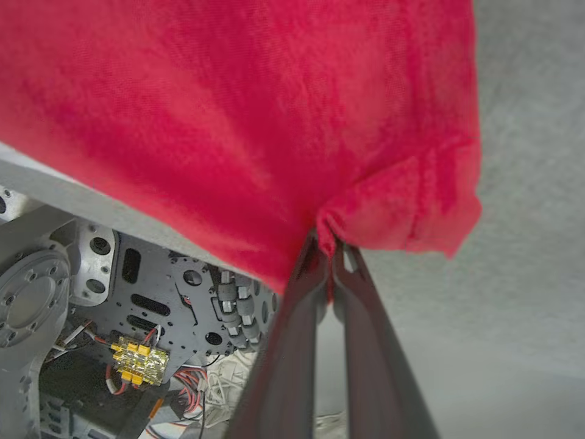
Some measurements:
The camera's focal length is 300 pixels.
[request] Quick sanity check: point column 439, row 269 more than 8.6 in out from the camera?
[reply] No.
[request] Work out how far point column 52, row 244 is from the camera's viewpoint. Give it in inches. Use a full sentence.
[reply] In this image, the depth of point column 52, row 244 is roughly 16.7 in.
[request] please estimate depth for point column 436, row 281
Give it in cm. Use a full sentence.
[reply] In this image, the depth of point column 436, row 281 is roughly 15.6 cm.
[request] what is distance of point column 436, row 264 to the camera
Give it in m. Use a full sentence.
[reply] The distance from the camera to point column 436, row 264 is 0.149 m.
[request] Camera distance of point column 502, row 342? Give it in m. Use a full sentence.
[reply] Point column 502, row 342 has a depth from the camera of 0.175 m.
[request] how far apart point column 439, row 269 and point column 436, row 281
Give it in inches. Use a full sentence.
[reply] The 3D distance between point column 439, row 269 and point column 436, row 281 comes to 0.4 in.
